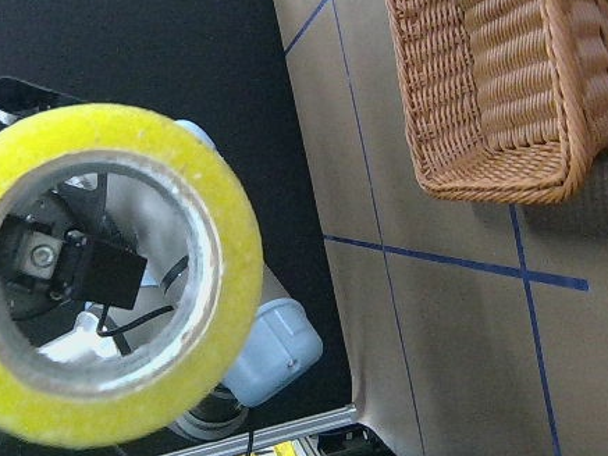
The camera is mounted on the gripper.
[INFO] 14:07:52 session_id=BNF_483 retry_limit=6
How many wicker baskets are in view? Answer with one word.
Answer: One
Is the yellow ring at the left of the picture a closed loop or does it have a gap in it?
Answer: a closed loop
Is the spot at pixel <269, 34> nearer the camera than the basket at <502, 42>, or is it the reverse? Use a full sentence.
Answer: Comparing the spot at pixel <269, 34> with the basket at <502, 42>, the nearer to the camera is the basket at <502, 42>.
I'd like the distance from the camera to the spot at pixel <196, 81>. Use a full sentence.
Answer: The range from the camera to the spot at pixel <196, 81> is 1.36 m.
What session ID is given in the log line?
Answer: The session ID is BNF_483.
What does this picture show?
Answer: A yellow ring with a pale inner rim is close to the camera on the left, in front of some mechanical parts and a dark surface, with a woven wicker basket at the upper right on a tan surface marked with blue lines.
